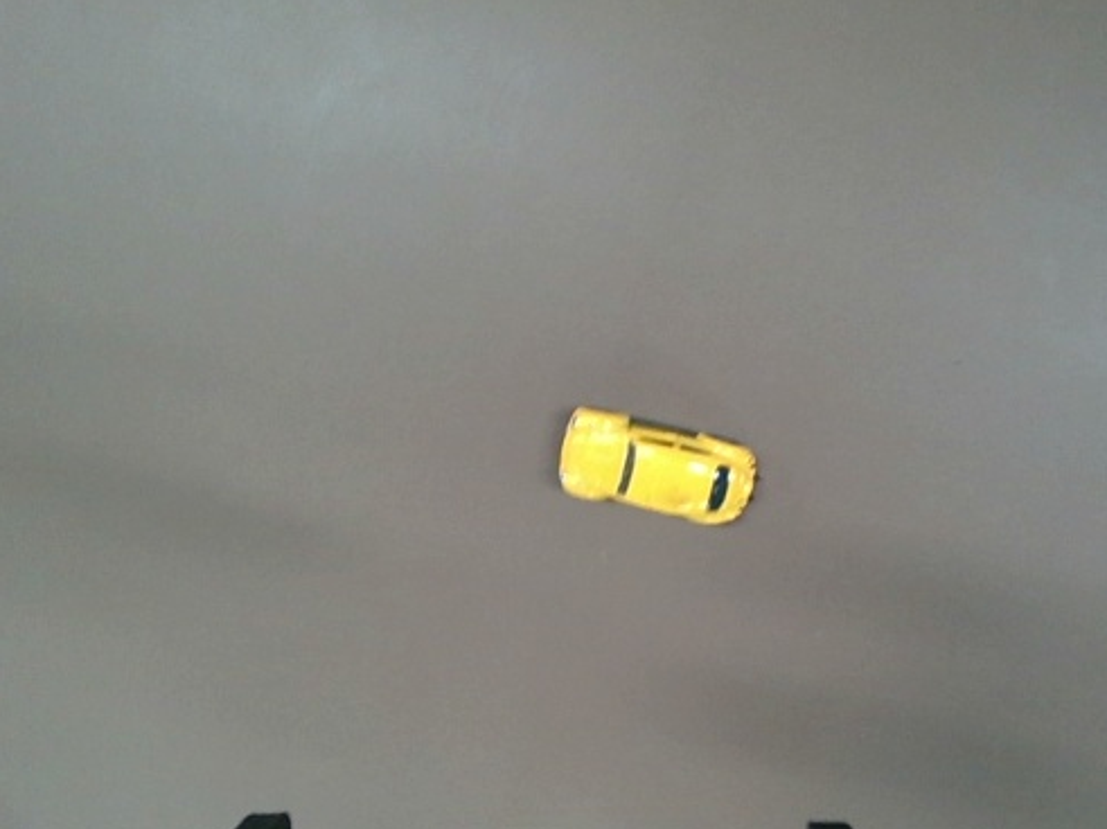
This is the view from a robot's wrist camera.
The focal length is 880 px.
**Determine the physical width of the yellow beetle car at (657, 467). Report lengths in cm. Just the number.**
4.5

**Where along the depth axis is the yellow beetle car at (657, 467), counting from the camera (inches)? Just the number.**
17.9

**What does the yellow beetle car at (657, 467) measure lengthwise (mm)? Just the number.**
105

